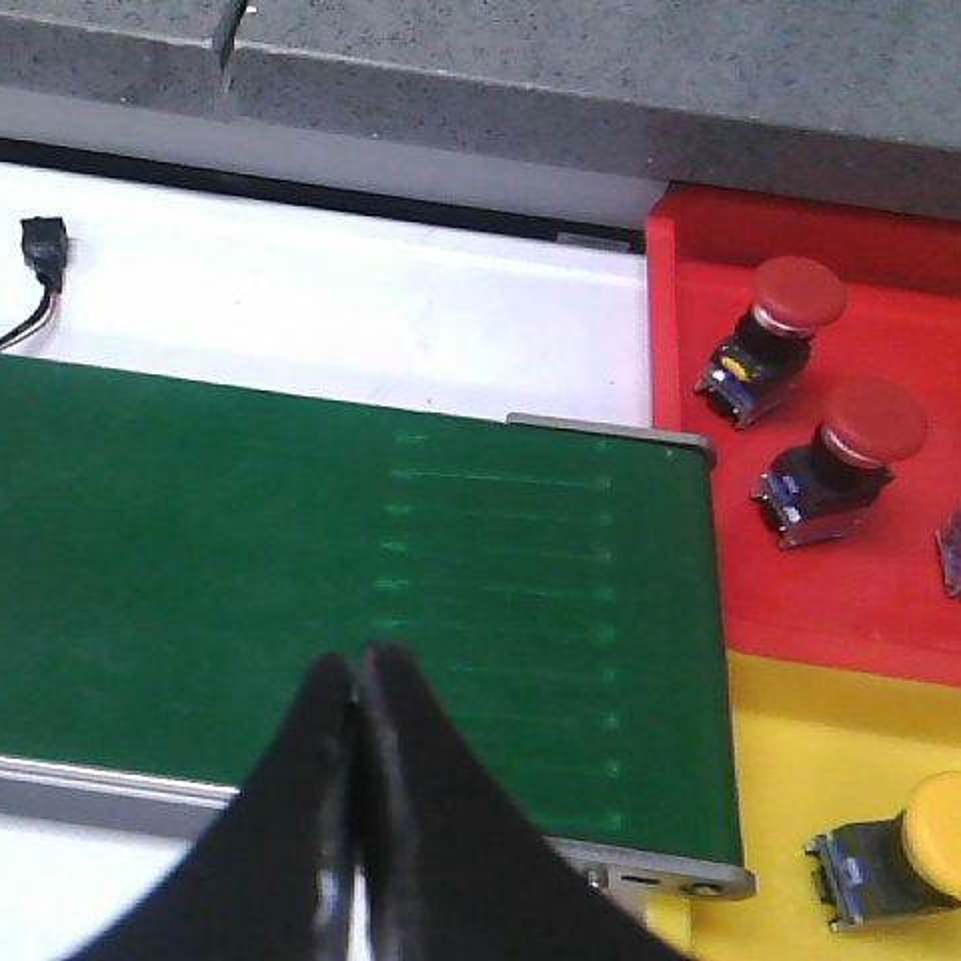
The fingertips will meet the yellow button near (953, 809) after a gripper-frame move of 17.1 centimeters to the right, 12.7 centimeters down and 13.9 centimeters forward.
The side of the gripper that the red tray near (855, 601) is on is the right.
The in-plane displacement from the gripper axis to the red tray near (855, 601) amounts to 20.2 centimeters to the right and 12.8 centimeters down.
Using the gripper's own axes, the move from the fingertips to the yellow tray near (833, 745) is 17.6 centimeters to the right, 16.3 centimeters down and 21.7 centimeters forward.
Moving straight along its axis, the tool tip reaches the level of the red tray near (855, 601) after 26.6 centimeters.
